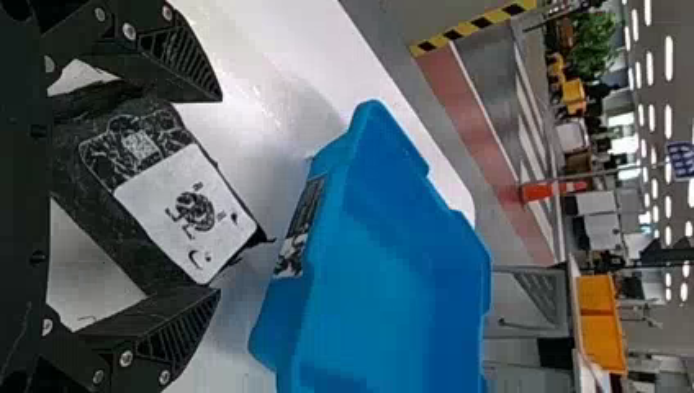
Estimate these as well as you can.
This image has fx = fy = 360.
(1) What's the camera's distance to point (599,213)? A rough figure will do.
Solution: Close to 7.40 m.
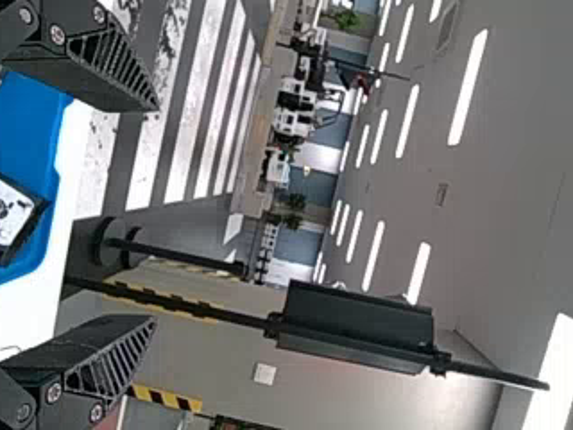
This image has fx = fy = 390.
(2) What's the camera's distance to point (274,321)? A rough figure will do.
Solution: Close to 1.73 m.
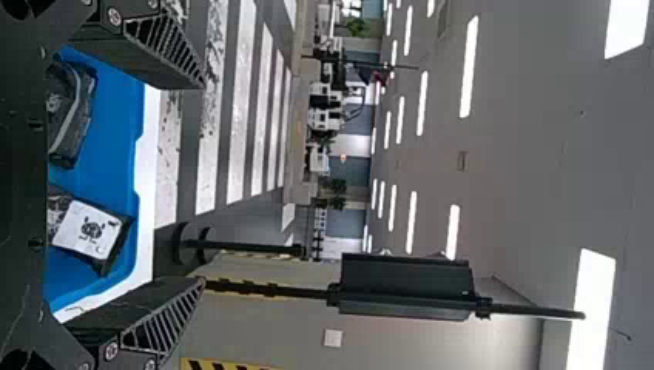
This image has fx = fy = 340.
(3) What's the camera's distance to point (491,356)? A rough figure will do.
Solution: Close to 2.46 m.
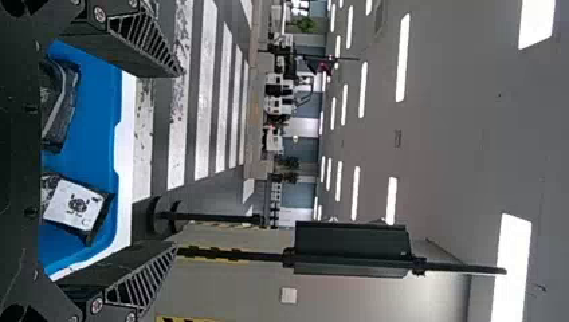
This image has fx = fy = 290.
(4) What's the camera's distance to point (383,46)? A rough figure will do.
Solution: Close to 5.60 m.
